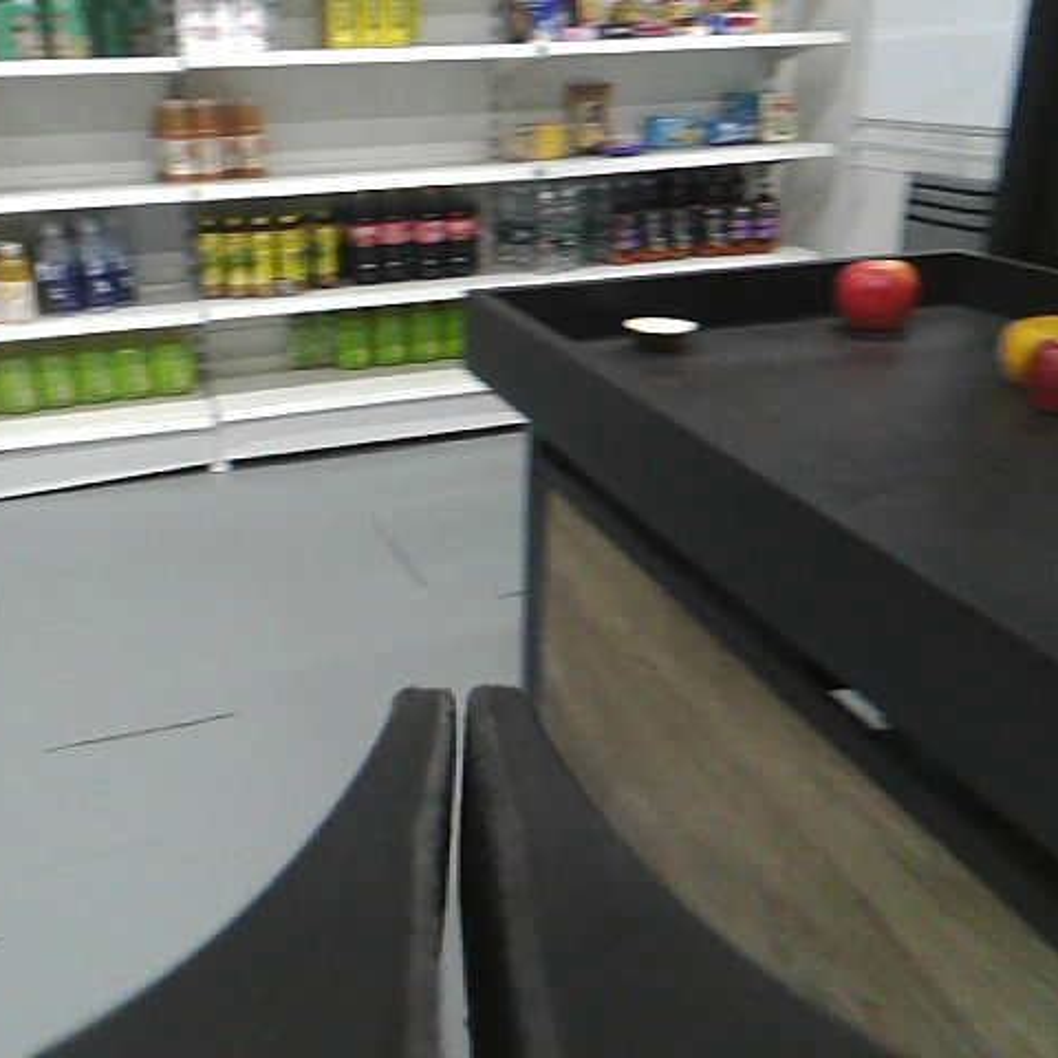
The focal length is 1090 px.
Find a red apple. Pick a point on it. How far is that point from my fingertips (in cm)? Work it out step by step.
Where the fingertips would meet: at (456, 767), depth ≈ 12.0 cm
Red apple: at (882, 287), depth ≈ 135.4 cm
Forward = object depth - fingertip depth = 135.4 - 12.0 = 123.4 cm
Right of the fingertips ≈ 52.8 cm
Down from the fingertips ≈ -28.8 cm
Straight-line distance = √(forward² + right² + down²) = √(123.4² + 52.8² + (-28.8)²) = 137.3 cm
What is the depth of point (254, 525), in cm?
260.5
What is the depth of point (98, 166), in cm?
297.5
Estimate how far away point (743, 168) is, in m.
3.356
